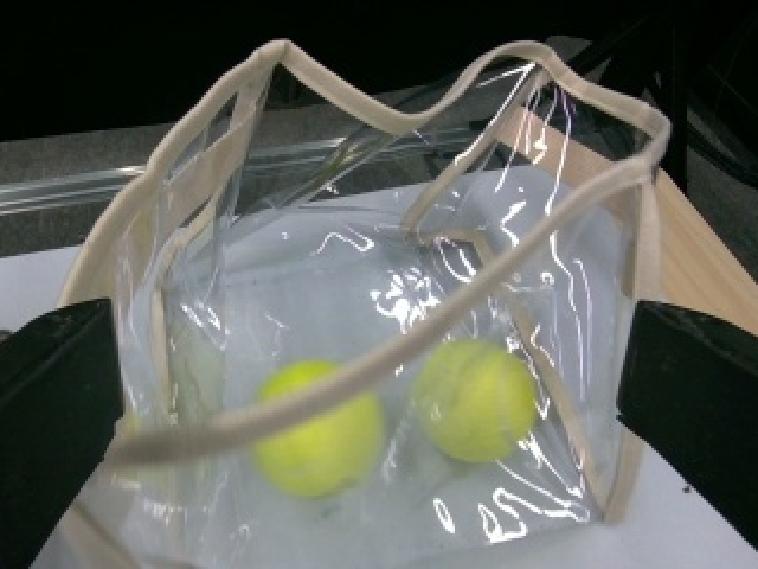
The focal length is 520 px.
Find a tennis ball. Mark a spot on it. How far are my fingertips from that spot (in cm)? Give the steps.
Where the fingertips would meet: pixel (366, 314), depth ≈ 11.2 cm
Tennis ball: pixel (472, 392), depth ≈ 28.2 cm
Forward = object depth − fingertip depth = 28.2 − 11.2 = 17.0 cm
Right of the fingertips ≈ 7.1 cm
Down from the fingertips ≈ 5.3 cm
Straight-line distance = √(forward² + right² + down²) = √(17.0² + 7.1² + 5.3²) = 19.2 cm
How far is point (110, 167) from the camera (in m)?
1.297
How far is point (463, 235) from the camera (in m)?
0.374
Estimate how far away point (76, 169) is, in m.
1.294
